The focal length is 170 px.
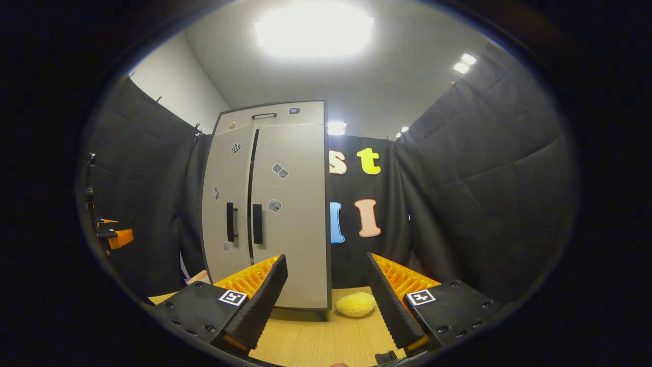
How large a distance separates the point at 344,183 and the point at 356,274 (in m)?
0.731

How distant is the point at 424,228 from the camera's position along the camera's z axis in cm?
86.4

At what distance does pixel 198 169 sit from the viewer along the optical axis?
1.054 metres

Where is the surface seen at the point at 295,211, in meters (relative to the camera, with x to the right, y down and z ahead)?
(-0.097, 0.092, 0.509)

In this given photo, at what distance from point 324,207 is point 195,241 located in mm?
1156

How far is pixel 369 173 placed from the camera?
3.959ft

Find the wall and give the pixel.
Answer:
[484,204]

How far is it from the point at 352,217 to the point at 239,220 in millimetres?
738

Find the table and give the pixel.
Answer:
(316, 341)

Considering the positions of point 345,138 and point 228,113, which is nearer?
point 228,113

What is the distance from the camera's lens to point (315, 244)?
48.9cm

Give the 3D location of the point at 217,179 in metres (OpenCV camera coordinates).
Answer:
(-0.454, -0.035, 0.569)

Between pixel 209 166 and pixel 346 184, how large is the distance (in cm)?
86.9

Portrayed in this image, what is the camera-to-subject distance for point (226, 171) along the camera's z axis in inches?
22.33

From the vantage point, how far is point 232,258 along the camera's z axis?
49.3cm

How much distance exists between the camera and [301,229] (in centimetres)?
49.8

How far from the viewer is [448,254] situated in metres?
0.623

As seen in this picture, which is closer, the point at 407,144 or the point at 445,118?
the point at 445,118

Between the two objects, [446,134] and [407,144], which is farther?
[407,144]
